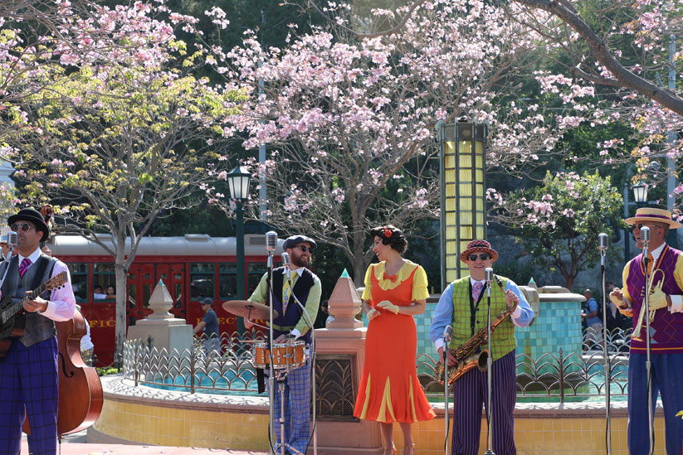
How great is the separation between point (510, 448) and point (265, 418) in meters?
3.06

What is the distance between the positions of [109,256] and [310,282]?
1514 cm

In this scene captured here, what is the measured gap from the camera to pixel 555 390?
9940mm

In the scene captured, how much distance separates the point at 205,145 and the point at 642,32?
16.6 m

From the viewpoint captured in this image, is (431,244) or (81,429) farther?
(431,244)

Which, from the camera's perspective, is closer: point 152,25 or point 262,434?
point 262,434

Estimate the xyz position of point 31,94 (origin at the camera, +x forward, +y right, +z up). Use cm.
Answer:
(914, -325, 140)

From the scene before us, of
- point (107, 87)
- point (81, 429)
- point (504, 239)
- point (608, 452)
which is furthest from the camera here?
point (504, 239)

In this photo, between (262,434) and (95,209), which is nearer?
(262,434)

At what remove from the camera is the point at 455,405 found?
23.2 feet

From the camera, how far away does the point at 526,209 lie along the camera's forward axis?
30.5 meters

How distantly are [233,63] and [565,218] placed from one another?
41.6 feet

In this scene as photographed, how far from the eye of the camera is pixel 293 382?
7.72m

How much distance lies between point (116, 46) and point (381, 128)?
11.0m

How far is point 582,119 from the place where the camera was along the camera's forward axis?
63.9 ft

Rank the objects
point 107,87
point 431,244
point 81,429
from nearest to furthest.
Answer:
point 81,429, point 107,87, point 431,244

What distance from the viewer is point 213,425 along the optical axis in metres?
9.43

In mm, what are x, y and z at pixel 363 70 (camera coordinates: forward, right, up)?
(20987, 516, 3756)

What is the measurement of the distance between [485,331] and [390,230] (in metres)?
1.22

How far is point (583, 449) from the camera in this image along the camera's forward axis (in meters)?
8.83

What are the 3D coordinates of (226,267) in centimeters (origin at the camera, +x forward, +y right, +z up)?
(2369, -310, -108)

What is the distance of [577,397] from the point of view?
9.53 meters

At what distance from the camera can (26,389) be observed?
20.7 ft
